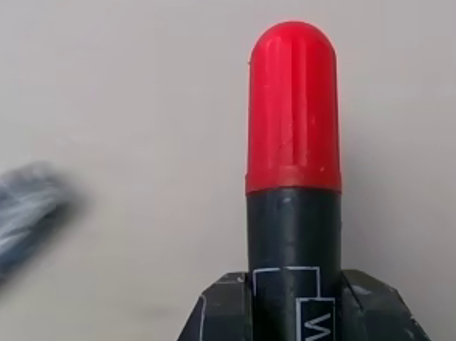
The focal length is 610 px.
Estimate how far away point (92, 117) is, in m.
0.19
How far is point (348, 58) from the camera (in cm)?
19.9
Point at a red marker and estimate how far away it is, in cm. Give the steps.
Location: (293, 106)
Endpoints: (252, 286), (339, 285)
Size in the image = sqrt((339 - 252)**2 + (286 - 285)**2) = 87 px
Real size ~ 1.6 cm
Distance = focal length * real size / size in the image = 610 * 1.6 / 87 = 11.2 cm
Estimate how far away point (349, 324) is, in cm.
10.4
